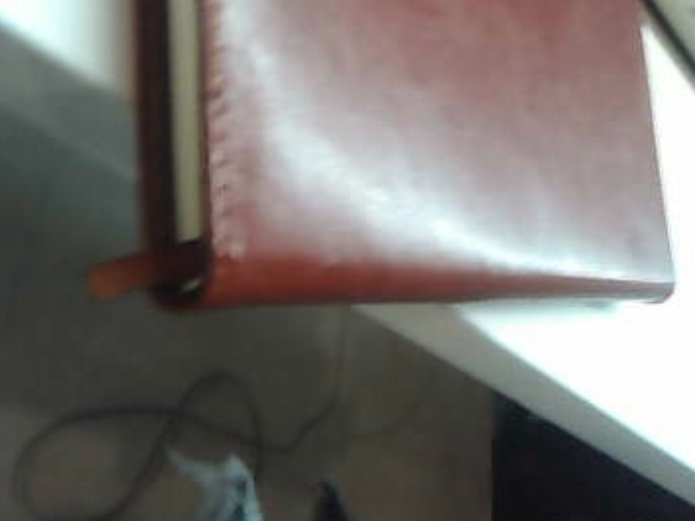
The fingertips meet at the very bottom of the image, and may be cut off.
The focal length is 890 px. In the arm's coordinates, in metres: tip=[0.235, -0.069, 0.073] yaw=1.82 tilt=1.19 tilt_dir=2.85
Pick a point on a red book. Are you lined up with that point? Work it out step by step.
Red book: pixel (410, 16)
Spot straight below the gripper: (75, 513)
Offset right in the image: about 0.065 m
Offset up in the image: about 0.106 m
Image right, in the arm's axes = (cos(yaw), sin(yaw)) = (cos(1.82), sin(1.82)) = (-0.247, 0.969)
Image up, in the arm's axes = (-sin(yaw), cos(yaw)) = (-0.969, -0.247)
Move = offset right * image right + offset up * image up = 0.065 * (-0.247, 0.969) + 0.106 * (-0.969, -0.247) = (-0.119, 0.037) m
Goal = tip + move = (0.235, -0.069) + (-0.119, 0.037) = (0.116, -0.032) m
Length of the move = sqrt((-0.119)^2 + 0.037^2) = 0.125 m
Lined up (within 0.02 m)? 0.125 >= 0.02, so no
